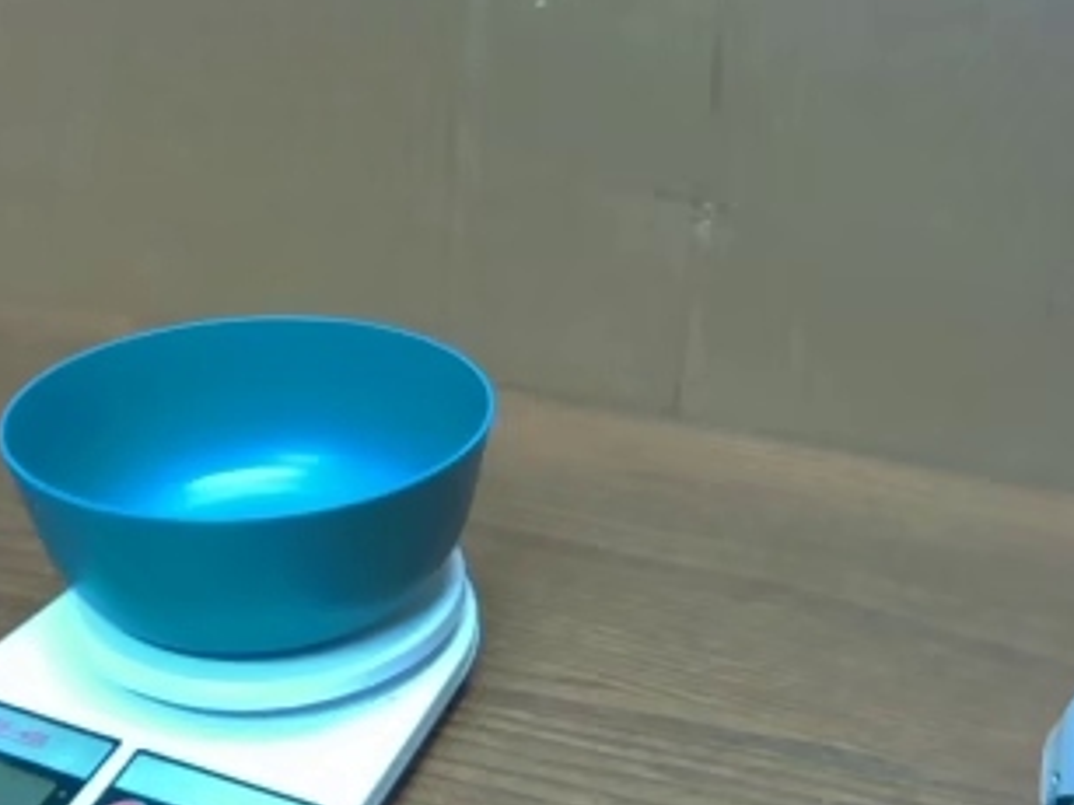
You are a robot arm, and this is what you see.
Please work out how wide the bowl at (x=243, y=453) is.
(A) 27.7 cm (B) 55.3 cm (C) 13.9 cm (D) 7.0 cm
C
camera to the white scale distance pls
(A) 34.1 cm (B) 66.8 cm (C) 17.4 cm
A
